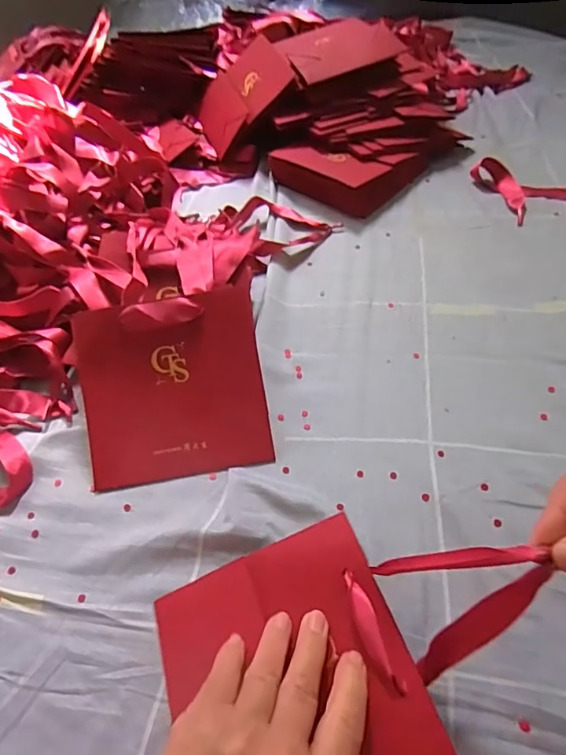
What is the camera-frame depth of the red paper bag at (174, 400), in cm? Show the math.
Opposite edges: (83, 403), (261, 372)
True size parallel to the image plane ~ 14.0 cm
Size in pixels = sqrt((261 - 83)**2 + (403 - 372)**2) = 181 px
Focal length ~ 490 px
Depth = focal length * true size / size in pixels = 490 * 14.0 / 181 = 37.9 cm
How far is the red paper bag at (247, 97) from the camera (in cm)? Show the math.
Opposite edges: (284, 54), (206, 137)
True size parallel to the image plane ~ 15.8 cm
Size in pixels = sqrt((284 - 206)**2 + (137 - 54)**2) = 114 px
Depth = focal length * true size / size in pixels = 490 * 15.8 / 114 = 67.9 cm
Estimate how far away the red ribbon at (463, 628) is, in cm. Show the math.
Opposite edges: (355, 628), (553, 568)
True size parallel to the image plane ~ 10.5 cm
Size in pixels = sqrt((553 - 355)**2 + (628 - 568)**2) = 207 px
Depth = focal length * true size / size in pixels = 490 * 10.5 / 207 = 24.9 cm
